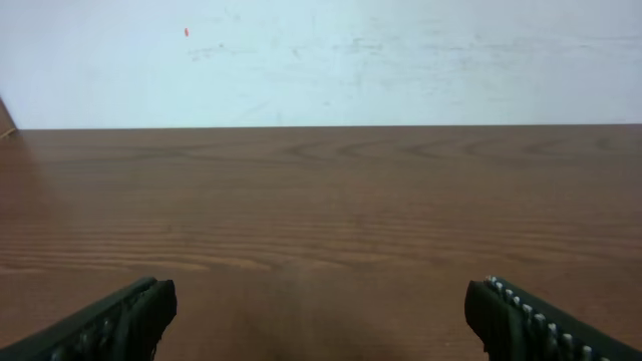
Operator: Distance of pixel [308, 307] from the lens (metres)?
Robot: 0.282 metres
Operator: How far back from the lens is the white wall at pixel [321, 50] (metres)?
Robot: 0.544 metres
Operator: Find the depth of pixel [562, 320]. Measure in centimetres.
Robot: 6.7 centimetres
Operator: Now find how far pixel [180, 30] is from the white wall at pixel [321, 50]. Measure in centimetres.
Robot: 23.1 centimetres
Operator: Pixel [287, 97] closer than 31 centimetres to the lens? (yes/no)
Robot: no
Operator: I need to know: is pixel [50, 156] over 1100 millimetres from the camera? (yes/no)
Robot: no
